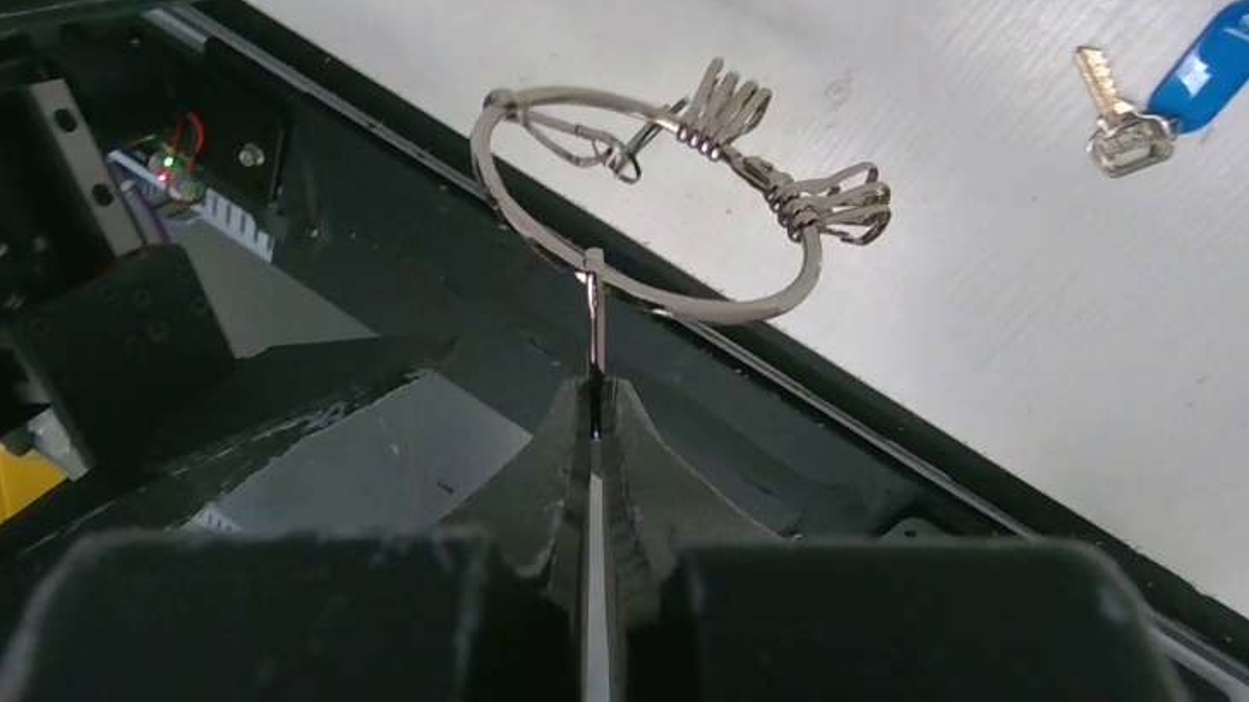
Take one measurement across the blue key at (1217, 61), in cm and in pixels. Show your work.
True size ≈ 2.3 cm
Endpoints: (1195, 41), (1243, 85)
Size in the image = sqrt((1243 - 1195)^2 + (85 - 41)^2) = 65 px
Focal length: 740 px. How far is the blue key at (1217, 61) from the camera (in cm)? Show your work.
Distance = focal length * true size / size in the image = 740 * 2.3 / 65 = 26.2 cm
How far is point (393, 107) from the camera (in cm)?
39.8
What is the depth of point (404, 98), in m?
0.392
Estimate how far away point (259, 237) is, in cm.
48.1
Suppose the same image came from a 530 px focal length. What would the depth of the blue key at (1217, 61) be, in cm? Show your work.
Distance = focal length * true size / size in the image = 530 * 2.3 / 65 = 18.8 cm
